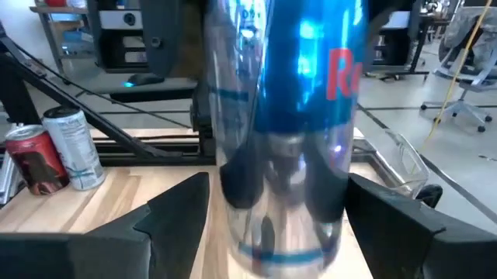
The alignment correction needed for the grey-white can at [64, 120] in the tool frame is 32.3 centimeters to the left and 5.7 centimeters down.
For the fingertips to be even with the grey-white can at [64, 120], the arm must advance 30.3 centimeters.
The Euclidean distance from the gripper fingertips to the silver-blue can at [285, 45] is 6.0 centimeters.
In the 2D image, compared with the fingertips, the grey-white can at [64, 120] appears higher.
